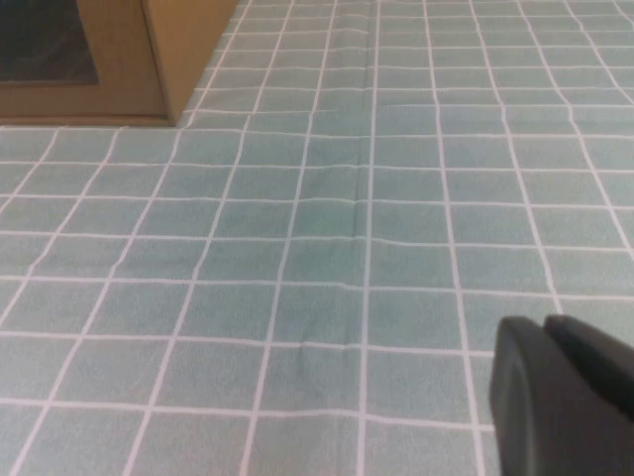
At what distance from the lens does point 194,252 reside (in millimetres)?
351

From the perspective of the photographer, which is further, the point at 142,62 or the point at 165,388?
the point at 142,62

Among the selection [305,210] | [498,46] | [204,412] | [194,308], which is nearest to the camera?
[204,412]

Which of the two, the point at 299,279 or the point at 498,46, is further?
the point at 498,46

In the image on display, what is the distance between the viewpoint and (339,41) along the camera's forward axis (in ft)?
1.881

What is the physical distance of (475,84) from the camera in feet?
1.612

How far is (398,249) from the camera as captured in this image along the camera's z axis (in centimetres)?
34.2

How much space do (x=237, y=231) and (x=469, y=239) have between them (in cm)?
13.7

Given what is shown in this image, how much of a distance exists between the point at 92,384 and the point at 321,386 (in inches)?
4.23

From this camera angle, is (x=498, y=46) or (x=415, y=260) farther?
(x=498, y=46)

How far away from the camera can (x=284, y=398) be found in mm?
270

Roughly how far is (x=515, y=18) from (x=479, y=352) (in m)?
0.429

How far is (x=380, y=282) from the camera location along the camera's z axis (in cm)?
32.3

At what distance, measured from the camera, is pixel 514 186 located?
38.3 cm

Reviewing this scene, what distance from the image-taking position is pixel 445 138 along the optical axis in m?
0.431

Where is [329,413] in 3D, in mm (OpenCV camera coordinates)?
(9, 74, 263)

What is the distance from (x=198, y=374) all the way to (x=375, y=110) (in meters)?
0.269

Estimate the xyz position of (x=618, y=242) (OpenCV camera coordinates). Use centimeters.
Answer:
(17.3, -0.1, 33.8)

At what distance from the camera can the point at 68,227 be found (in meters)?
0.374

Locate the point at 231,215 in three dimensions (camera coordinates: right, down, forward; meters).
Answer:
(-0.049, -0.018, 0.376)

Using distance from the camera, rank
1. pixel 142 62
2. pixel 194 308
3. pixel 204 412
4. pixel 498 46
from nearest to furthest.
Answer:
pixel 204 412 < pixel 194 308 < pixel 142 62 < pixel 498 46

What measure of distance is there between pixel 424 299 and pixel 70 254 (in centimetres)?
20.6

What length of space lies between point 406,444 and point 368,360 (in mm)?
46
